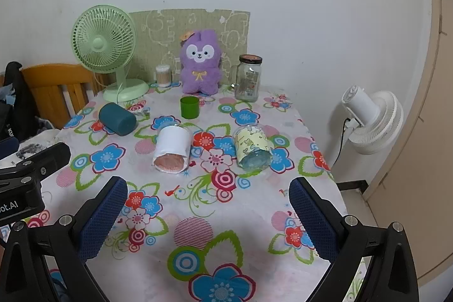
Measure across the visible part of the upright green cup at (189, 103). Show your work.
True size ≈ 6.9 cm
Opposite edges: (189, 95), (189, 119)
Size in the image = 119 - 95 = 24 px
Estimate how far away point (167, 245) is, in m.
0.240
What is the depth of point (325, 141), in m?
0.869
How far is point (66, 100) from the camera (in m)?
0.804
